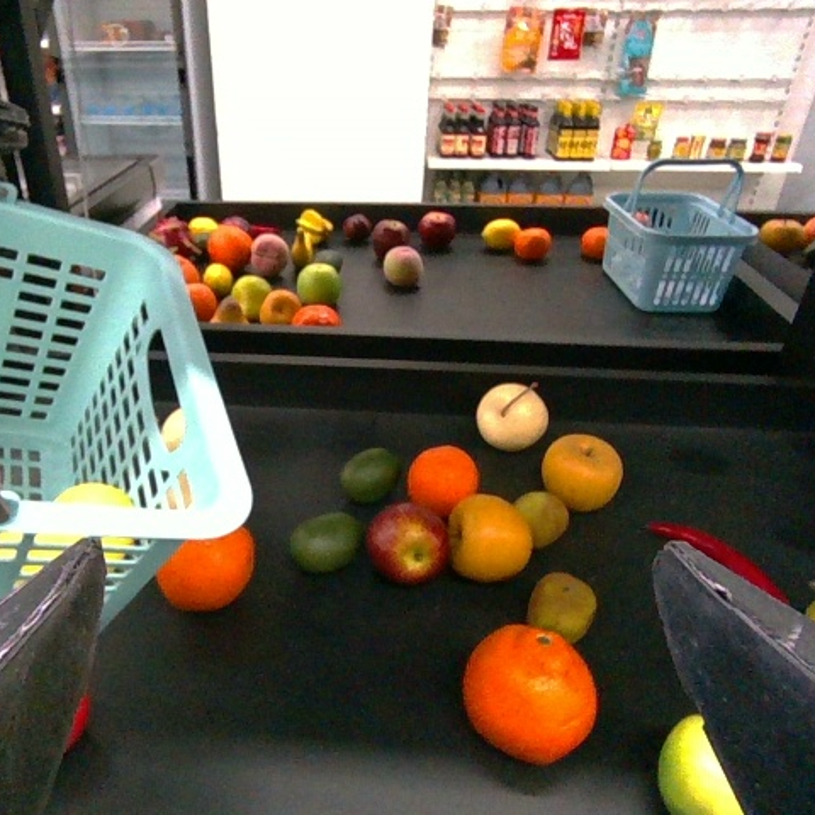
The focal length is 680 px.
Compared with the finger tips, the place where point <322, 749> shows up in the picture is lower.
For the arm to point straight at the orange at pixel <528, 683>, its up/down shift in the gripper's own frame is 13 in down.
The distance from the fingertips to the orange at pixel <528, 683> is 17 in.
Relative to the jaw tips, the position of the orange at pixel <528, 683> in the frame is lower.
